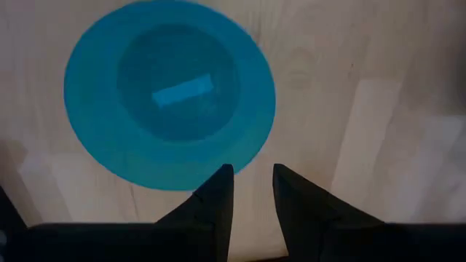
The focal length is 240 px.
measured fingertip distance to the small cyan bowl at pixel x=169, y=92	10.1 cm
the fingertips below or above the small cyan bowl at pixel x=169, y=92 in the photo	below
